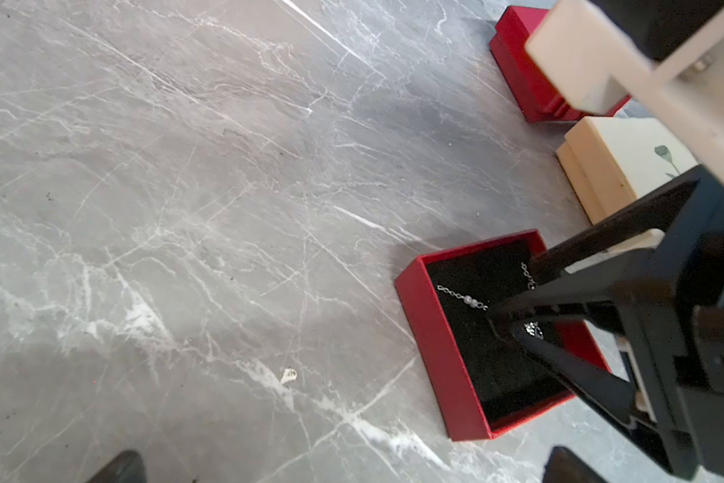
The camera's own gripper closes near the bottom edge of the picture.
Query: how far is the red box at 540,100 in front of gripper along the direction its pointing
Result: 25.4 centimetres.
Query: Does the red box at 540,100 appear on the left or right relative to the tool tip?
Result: Right.
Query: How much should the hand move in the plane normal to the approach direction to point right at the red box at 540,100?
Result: Right 14.4 centimetres and up 3.7 centimetres.
